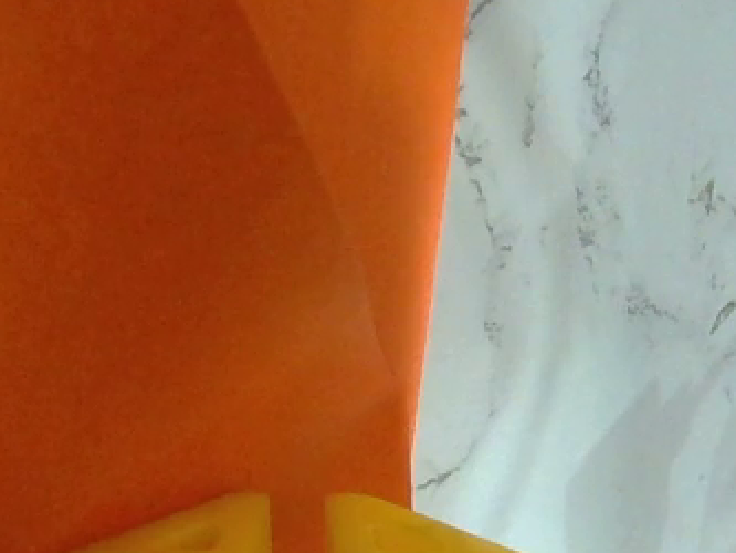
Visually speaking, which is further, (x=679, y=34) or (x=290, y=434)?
(x=679, y=34)

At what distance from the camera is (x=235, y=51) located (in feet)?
0.24

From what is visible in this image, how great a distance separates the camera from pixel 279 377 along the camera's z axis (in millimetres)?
89

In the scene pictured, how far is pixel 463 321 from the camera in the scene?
119 millimetres

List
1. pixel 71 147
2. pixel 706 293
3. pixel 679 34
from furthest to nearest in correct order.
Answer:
1. pixel 706 293
2. pixel 679 34
3. pixel 71 147

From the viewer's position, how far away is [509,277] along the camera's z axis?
0.13 meters

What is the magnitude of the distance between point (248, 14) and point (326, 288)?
30 millimetres

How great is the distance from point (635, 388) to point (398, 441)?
0.283ft

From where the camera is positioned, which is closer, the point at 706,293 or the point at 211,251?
the point at 211,251

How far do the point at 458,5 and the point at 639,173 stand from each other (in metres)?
0.07

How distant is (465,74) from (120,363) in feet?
0.18

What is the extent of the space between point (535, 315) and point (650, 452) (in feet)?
0.26

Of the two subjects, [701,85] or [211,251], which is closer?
[211,251]

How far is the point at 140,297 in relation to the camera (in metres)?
0.07

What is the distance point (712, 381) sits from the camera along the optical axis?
0.730ft

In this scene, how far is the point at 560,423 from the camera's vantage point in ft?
0.51

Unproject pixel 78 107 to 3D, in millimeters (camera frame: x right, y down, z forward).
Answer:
(-22, -13, 65)

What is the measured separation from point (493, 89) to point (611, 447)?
9.5 centimetres

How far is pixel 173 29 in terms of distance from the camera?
69 mm

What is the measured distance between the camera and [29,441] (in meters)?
0.07

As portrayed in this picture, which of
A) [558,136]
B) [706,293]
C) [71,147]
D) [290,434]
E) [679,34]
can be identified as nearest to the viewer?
[71,147]

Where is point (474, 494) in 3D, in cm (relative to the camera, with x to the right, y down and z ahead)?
(1.6, 3.4, 13.6)

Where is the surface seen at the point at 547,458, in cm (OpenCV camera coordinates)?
(3.1, 3.2, 15.4)
